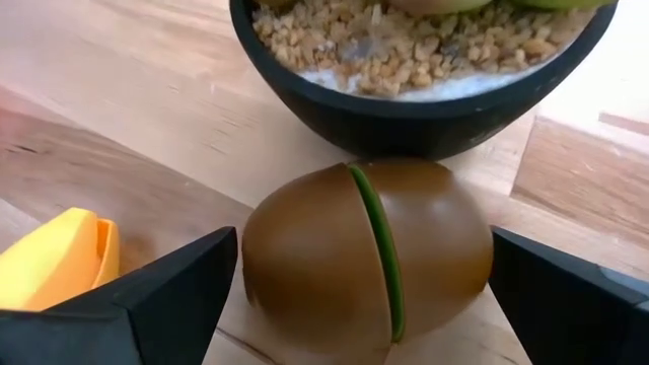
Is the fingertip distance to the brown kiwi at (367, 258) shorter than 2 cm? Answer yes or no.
No.

